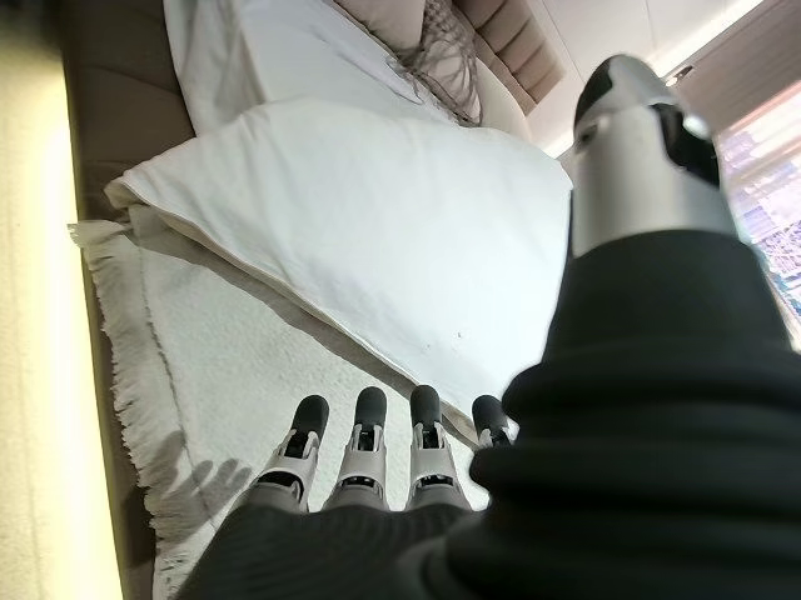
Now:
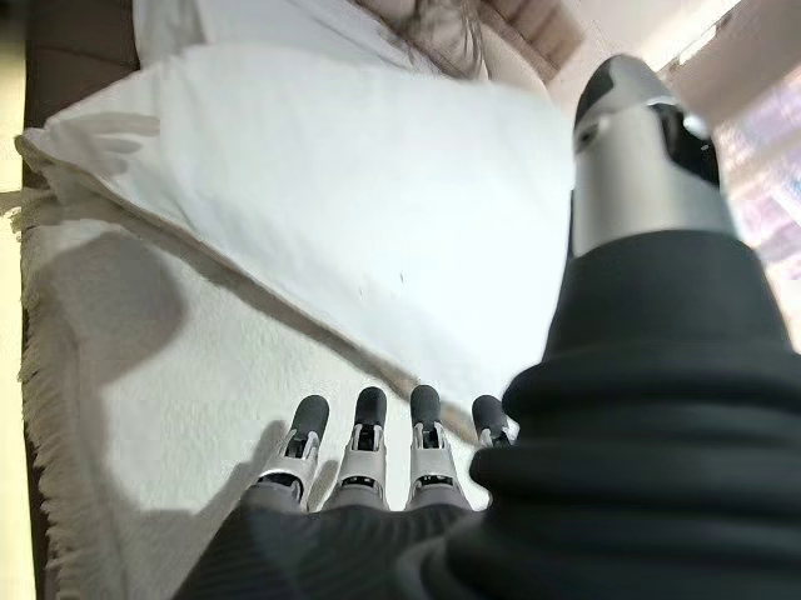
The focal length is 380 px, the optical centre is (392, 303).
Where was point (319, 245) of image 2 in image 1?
[387, 298]
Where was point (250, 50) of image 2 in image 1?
[312, 107]
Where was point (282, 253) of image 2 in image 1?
[356, 303]
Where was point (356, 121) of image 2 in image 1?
[403, 179]
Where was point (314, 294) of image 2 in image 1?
[383, 340]
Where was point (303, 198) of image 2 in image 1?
[370, 254]
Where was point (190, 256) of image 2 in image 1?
[270, 299]
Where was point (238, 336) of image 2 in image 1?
[317, 374]
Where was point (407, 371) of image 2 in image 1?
[459, 408]
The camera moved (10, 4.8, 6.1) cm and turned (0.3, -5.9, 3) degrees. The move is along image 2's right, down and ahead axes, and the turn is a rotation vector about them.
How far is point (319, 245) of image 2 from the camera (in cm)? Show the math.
Match in image 1: (387, 298)
Lens distortion: small
Without the rotation = (387, 298) rotated by (-0.3, 5.9, -3) degrees = (426, 299)
Parallax in x = 426 − 319 = 107 px
Pixels from centre = 426 − 392 = 34 px
Depth = (focal length × move right − pixels from centre × move ahead) ÷ parallax = (380 × 10 − 34 × 6.1) ÷ 107 = (3800 − 207.4) ÷ 107 = 3592.6 ÷ 107 = 33.6 cm
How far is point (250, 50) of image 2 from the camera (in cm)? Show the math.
Match in image 1: (312, 107)
Lens distortion: small
Without the rotation = (312, 107) rotated by (-0.3, 5.9, -3) degrees = (342, 116)
Parallax in x = 342 − 250 = 92 px
Pixels from centre = 342 − 392 = -50 px
Depth = (focal length × move right − pixels from centre × move ahead) ÷ parallax = (380 × 10 − (-50) × 6.1) ÷ 92 = (3800 − (-305)) ÷ 92 = 4105 ÷ 92 = 44.6 cm
